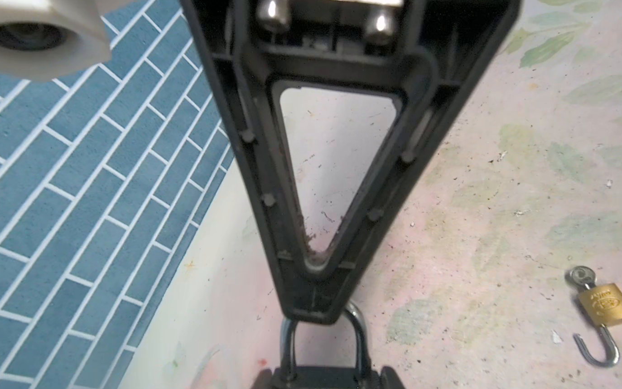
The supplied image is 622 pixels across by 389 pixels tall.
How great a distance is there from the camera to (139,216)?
52.8cm

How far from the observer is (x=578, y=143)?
0.788ft

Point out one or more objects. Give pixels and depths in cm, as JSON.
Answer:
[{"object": "key", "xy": [579, 274], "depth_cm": 19.2}, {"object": "silver shackle", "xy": [359, 338], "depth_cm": 9.1}]

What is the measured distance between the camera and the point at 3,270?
1.328 feet

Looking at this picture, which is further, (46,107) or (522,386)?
(46,107)

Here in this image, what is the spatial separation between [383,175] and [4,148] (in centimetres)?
54.2

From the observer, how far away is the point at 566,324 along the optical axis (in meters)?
0.19

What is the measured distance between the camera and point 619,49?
0.26m

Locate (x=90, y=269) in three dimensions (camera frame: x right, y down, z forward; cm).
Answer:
(-33.1, 10.7, 47.3)

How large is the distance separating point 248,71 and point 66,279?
530mm

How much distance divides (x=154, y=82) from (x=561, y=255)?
62.0 centimetres

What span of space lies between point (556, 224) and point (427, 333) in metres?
0.12

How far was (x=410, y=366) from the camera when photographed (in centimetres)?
23.0

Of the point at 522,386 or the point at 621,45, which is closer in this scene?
the point at 522,386

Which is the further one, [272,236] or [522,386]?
[522,386]

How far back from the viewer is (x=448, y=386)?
207 millimetres

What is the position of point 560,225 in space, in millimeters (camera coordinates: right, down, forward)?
(186, 22, 217)

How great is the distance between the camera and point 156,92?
565 mm
